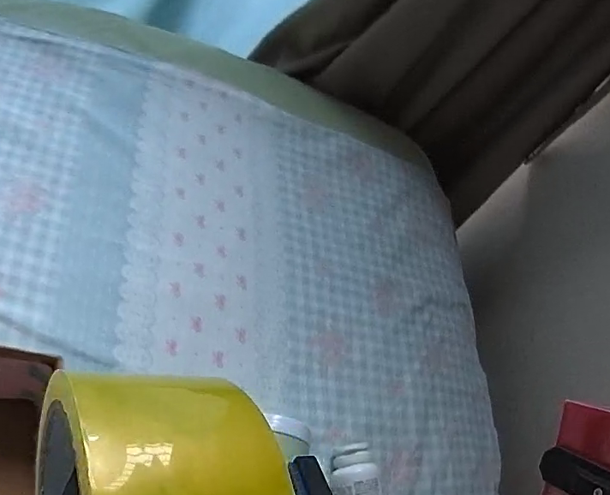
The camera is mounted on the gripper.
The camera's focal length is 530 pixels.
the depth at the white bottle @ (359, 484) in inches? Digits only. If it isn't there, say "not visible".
18.5
